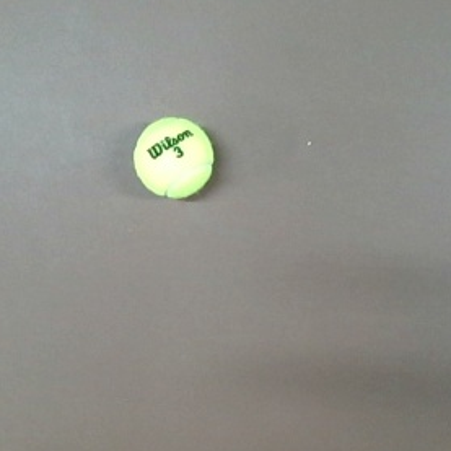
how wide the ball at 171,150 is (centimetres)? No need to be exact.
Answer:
7 cm
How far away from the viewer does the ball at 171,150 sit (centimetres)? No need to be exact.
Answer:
52 cm
